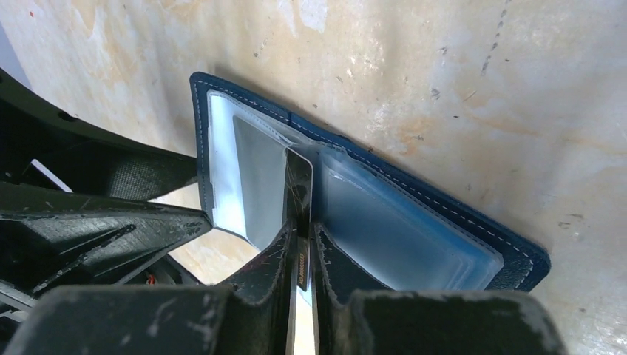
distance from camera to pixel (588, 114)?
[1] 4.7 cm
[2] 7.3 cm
2
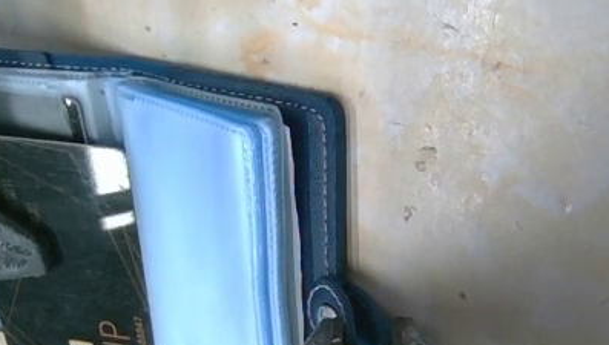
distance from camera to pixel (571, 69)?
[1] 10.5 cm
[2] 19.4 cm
1
